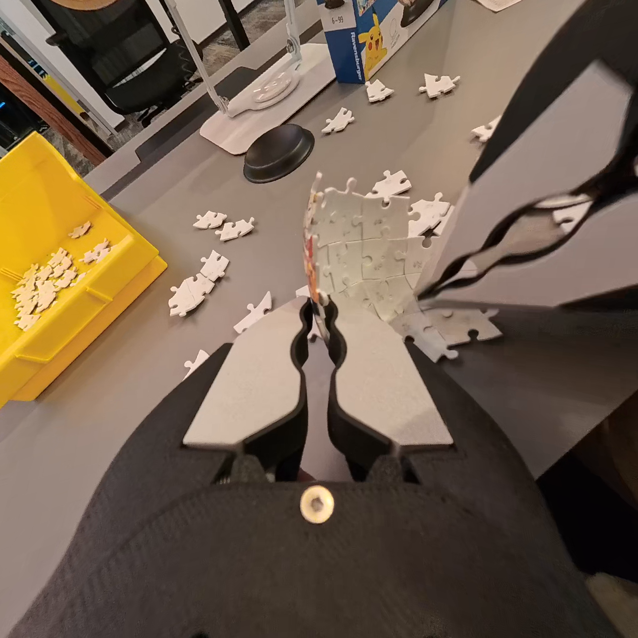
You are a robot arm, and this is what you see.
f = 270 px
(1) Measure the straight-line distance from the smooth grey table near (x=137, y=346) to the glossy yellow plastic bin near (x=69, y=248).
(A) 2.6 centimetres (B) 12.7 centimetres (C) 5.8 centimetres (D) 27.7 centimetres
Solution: D
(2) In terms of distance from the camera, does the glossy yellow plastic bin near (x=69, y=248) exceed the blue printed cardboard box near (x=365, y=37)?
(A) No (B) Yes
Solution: B
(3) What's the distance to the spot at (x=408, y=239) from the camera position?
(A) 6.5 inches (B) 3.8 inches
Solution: A
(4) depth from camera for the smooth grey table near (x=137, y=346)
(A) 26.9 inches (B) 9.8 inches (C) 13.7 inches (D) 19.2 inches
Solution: B
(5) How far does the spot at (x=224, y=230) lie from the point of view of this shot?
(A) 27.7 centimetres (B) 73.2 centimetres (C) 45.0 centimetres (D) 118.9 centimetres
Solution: A
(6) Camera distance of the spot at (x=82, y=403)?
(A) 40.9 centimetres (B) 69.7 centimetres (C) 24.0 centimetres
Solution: C
